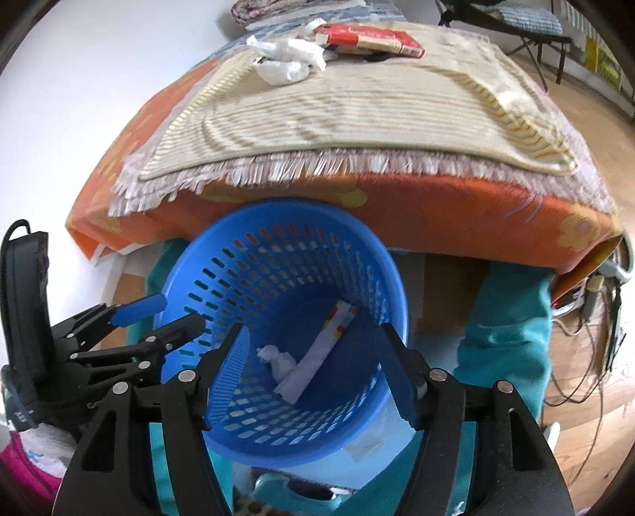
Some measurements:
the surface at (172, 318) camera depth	0.239m
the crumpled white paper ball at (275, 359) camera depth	0.391m
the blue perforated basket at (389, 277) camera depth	0.174m
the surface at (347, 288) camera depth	0.364m
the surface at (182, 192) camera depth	0.214m
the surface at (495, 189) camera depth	0.133m
